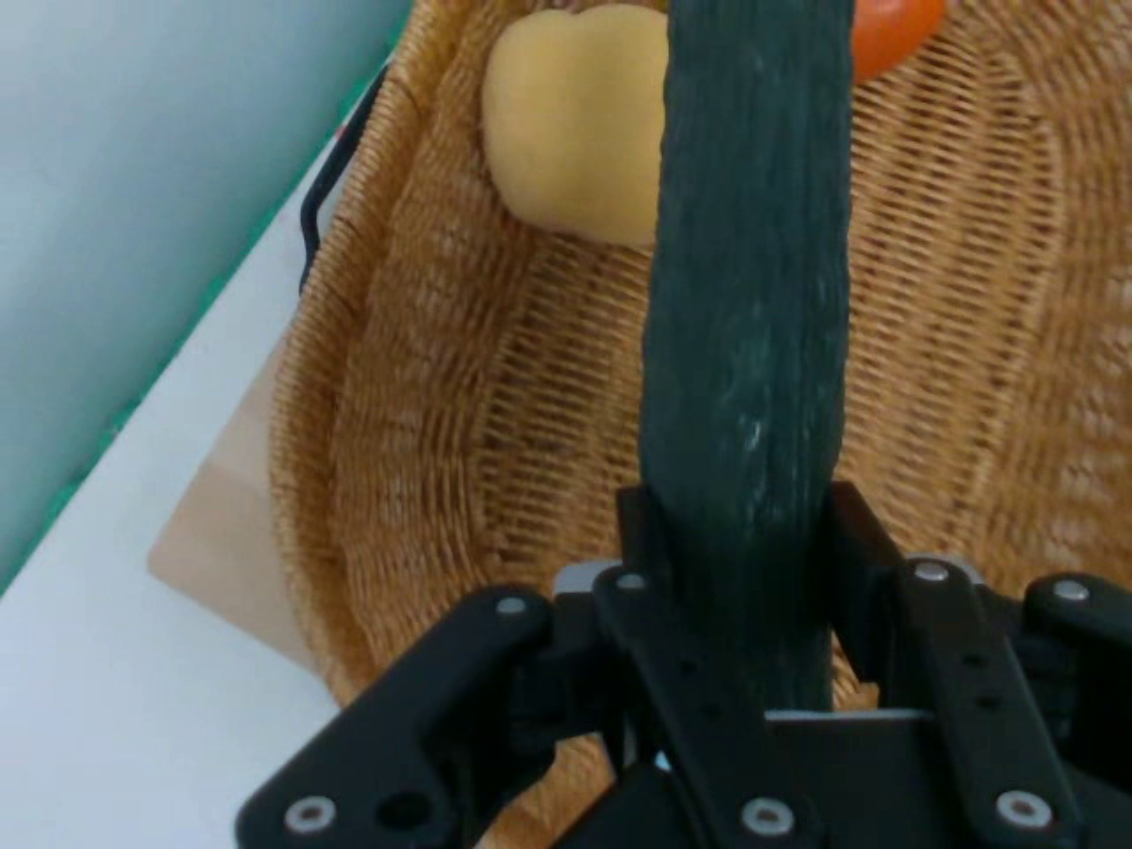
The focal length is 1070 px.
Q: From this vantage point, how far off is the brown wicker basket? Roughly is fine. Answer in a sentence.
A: The brown wicker basket appears at a camera distance of 15 inches.
